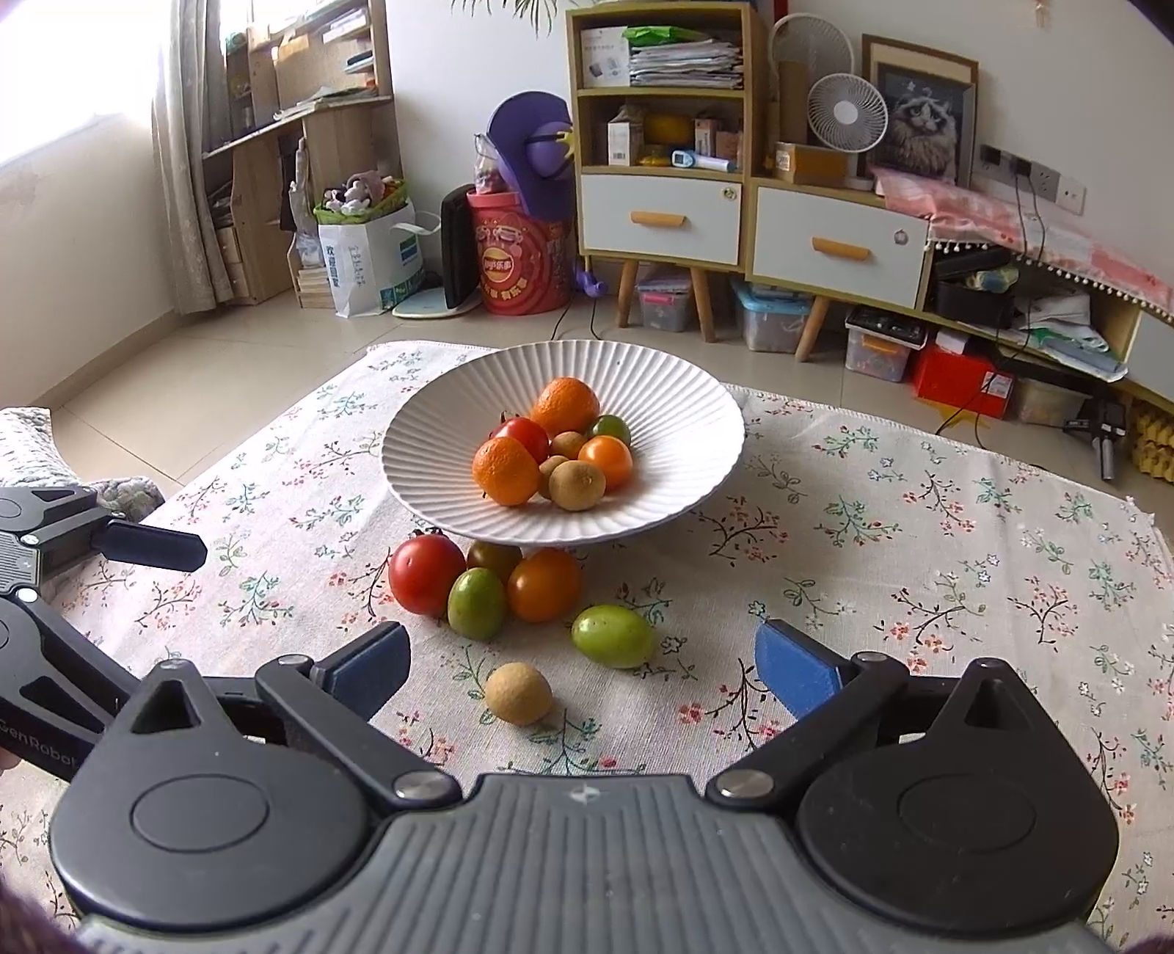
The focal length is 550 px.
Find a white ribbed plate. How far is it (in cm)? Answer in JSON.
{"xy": [682, 419], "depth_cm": 32.2}
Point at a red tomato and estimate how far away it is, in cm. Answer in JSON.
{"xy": [425, 564], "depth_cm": 23.9}
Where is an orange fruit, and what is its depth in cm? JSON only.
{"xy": [503, 465], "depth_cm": 26.2}
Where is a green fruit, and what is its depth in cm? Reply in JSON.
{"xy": [617, 637], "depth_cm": 21.3}
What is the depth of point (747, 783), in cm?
5.6
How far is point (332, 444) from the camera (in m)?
0.375
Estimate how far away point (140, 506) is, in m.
0.331
